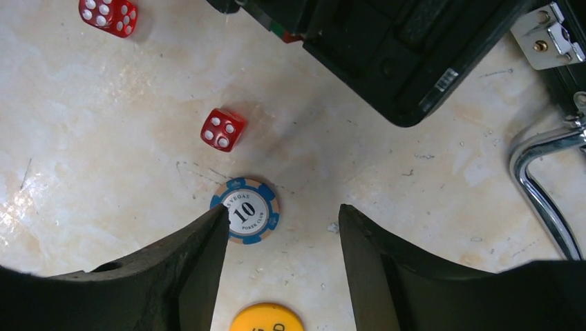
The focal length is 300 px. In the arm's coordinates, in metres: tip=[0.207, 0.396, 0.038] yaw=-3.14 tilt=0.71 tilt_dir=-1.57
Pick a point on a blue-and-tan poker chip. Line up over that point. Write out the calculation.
Blue-and-tan poker chip: at (247, 196)
Spot straight below the gripper: (285, 196)
Gap right in the picture ≈ -0.022 m
Gap up in the picture ≈ 0.001 m
Picture right, in the arm's axes = (cos(yaw), sin(yaw)) = (cos(-3.14), sin(-3.14)) = (-1.000, -0.002)
Picture up, in the arm's axes = (-sin(yaw), cos(yaw)) = (0.002, -1.000)
Move = gap right * picture right + gap up * picture up = -0.022 * (-1.000, -0.002) + 0.001 * (0.002, -1.000) = (0.022, -0.001) m
New position = tip + move = (0.207, 0.396) + (0.022, -0.001) = (0.229, 0.395) m
Distance to move = sqrt(0.022^2 + (-0.001)^2) = 0.022 m
Lined up already (within 0.02 m)? 0.022 >= 0.02, so no
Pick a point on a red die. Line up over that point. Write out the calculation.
Red die: at (108, 14)
Spot straight below the gripper: (285, 196)
Gap right in the picture ≈ -0.082 m
Gap up in the picture ≈ 0.092 m
Picture right, in the arm's axes = (cos(yaw), sin(yaw)) = (cos(-3.14), sin(-3.14)) = (-1.000, -0.002)
Picture up, in the arm's axes = (-sin(yaw), cos(yaw)) = (0.002, -1.000)
Move = gap right * picture right + gap up * picture up = -0.082 * (-1.000, -0.002) + 0.092 * (0.002, -1.000) = (0.082, -0.092) m
New position = tip + move = (0.207, 0.396) + (0.082, -0.092) = (0.289, 0.304) m
Distance to move = sqrt(0.082^2 + (-0.092)^2) = 0.123 m
Lined up already (within 0.02 m)? 0.123 >= 0.02, so no
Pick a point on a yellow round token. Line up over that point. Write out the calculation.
Yellow round token: at (263, 316)
Spot straight below the gripper: (285, 196)
Gap right in the picture ≈ -0.013 m
Gap up in the picture ≈ -0.077 m
Picture right, in the arm's axes = (cos(yaw), sin(yaw)) = (cos(-3.14), sin(-3.14)) = (-1.000, -0.002)
Picture up, in the arm's axes = (-sin(yaw), cos(yaw)) = (0.002, -1.000)
Move = gap right * picture right + gap up * picture up = -0.013 * (-1.000, -0.002) + (-0.077) * (0.002, -1.000) = (0.013, 0.077) m
New position = tip + move = (0.207, 0.396) + (0.013, 0.077) = (0.220, 0.473) m
Distance to move = sqrt(0.013^2 + 0.077^2) = 0.078 m
Lined up already (within 0.02 m)? 0.078 >= 0.02, so no
